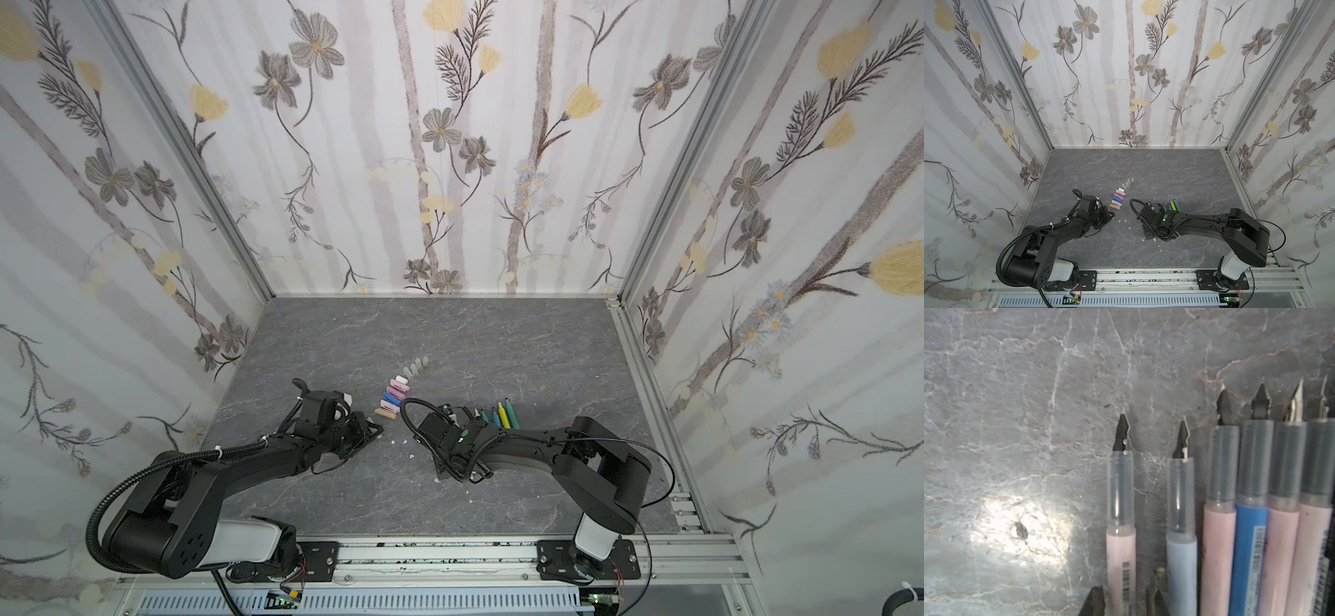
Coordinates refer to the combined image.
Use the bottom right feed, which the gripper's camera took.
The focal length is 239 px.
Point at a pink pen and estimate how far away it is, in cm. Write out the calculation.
Pixel: (1120, 547)
Edges: (1106, 548), (1135, 548)
Apparent size = 1135 - 1106 = 29 px
Real size ≈ 1.2 cm
Distance = focal length × real size / apparent size = 239 × 1.2 / 29 = 9.9 cm
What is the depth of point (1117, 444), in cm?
9.6
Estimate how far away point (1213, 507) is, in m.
0.093
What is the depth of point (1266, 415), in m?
0.090
